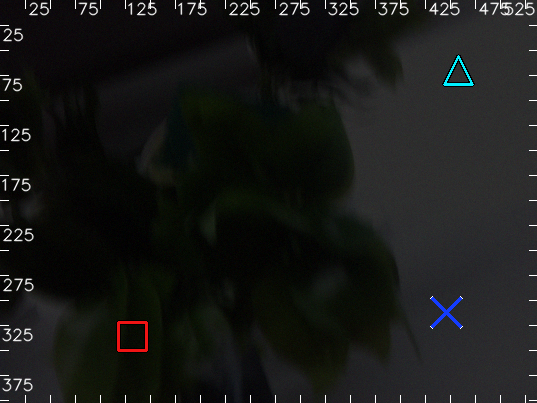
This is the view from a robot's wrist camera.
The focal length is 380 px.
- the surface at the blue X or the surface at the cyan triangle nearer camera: surface at the blue X
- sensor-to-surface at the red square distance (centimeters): 15.7
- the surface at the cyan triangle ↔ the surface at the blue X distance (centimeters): 34.9
